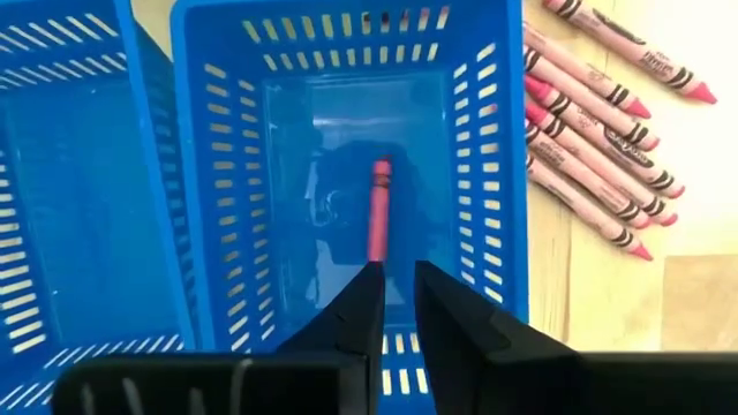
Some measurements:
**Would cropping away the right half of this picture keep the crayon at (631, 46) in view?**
No

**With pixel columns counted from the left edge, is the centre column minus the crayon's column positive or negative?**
Negative

